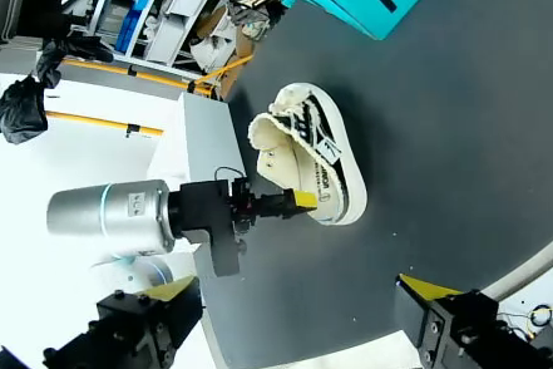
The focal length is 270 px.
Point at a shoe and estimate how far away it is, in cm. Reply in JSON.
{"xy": [305, 147], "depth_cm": 34.7}
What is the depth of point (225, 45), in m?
2.258
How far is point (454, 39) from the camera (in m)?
0.273
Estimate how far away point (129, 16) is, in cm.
150.5
